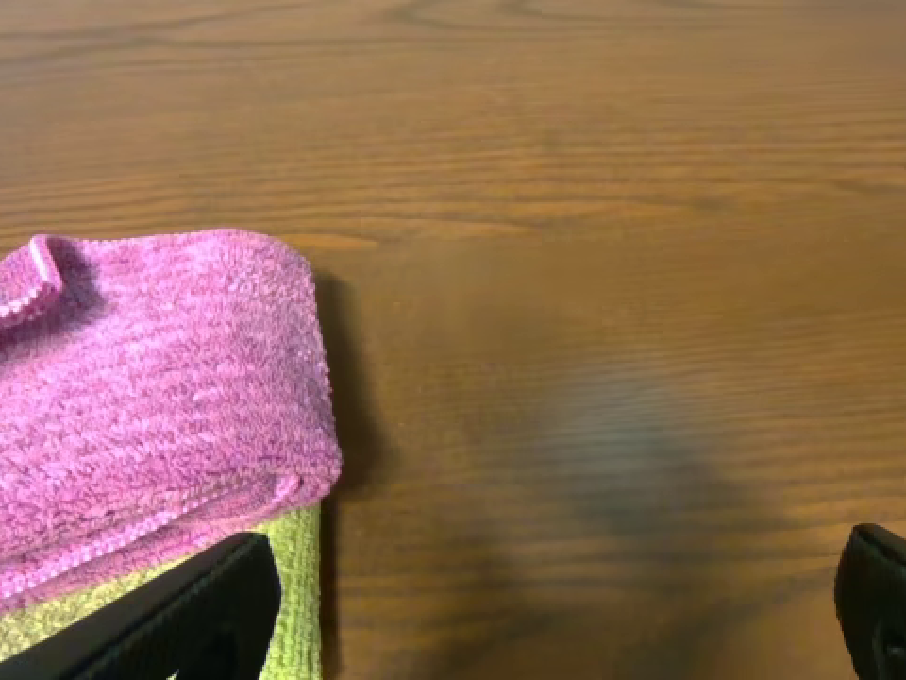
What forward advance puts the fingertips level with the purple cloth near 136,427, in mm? 67
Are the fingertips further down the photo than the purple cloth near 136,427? yes
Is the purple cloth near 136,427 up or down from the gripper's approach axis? down
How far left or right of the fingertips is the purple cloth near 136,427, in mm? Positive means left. +110
